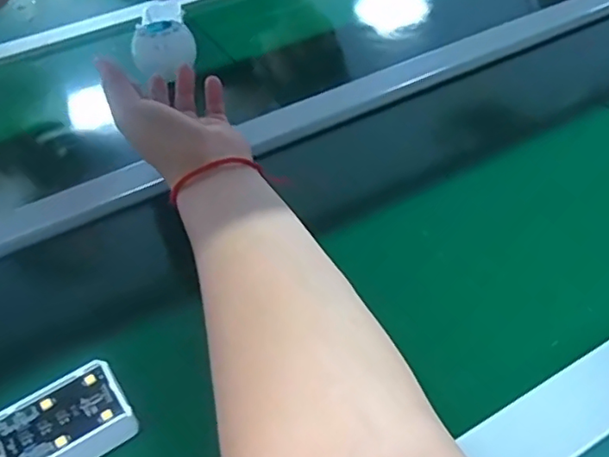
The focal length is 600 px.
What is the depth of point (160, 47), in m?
0.602
